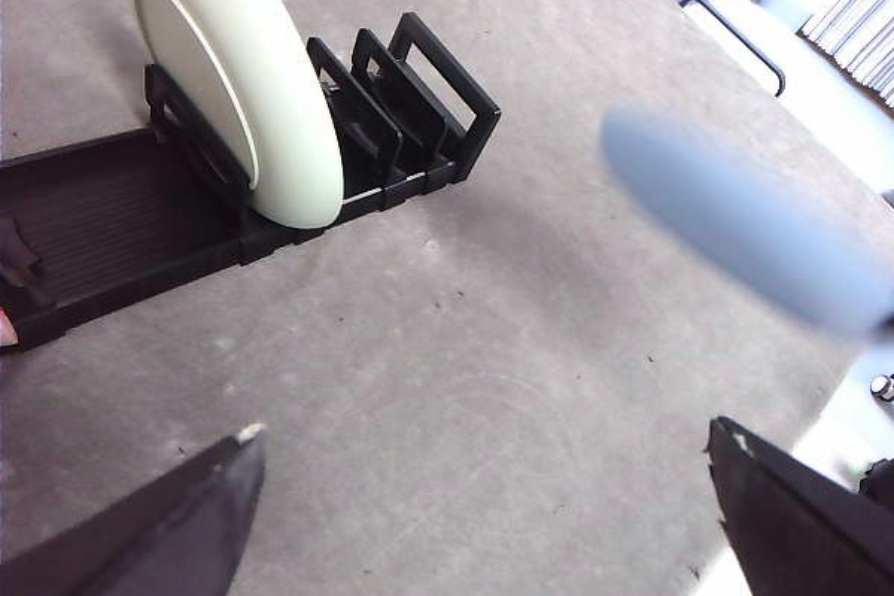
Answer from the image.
| L/R offset from the gripper to the black rack @ (x=113, y=219) | left 234 mm |
| the black rack @ (x=113, y=219) approach depth from the jaw tips | 304 mm |
